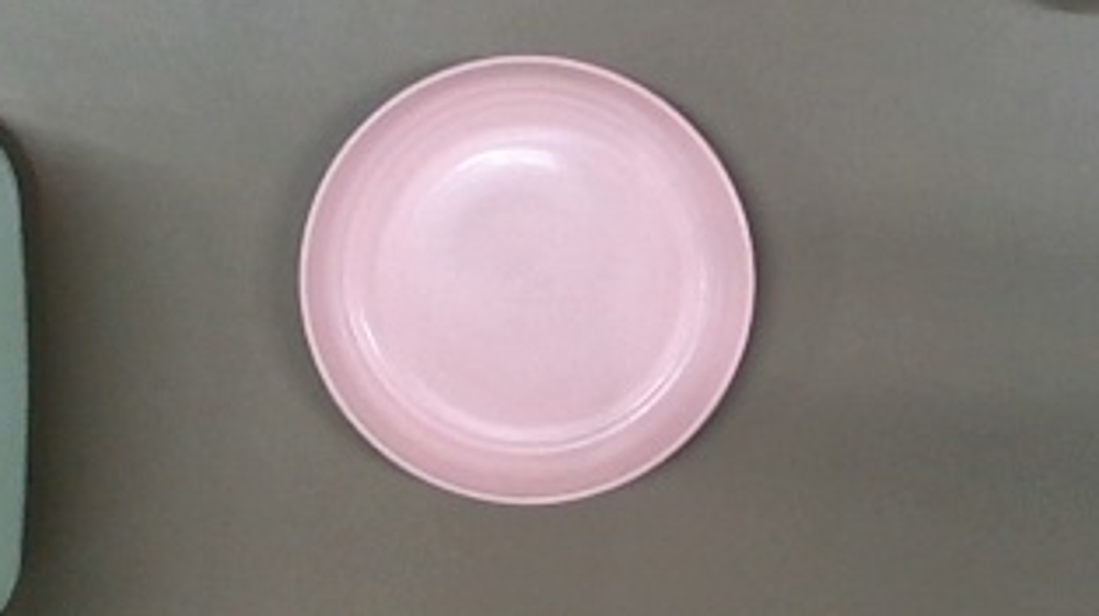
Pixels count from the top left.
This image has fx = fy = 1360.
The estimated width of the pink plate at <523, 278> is 0.204 metres.
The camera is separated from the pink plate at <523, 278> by 0.614 metres.
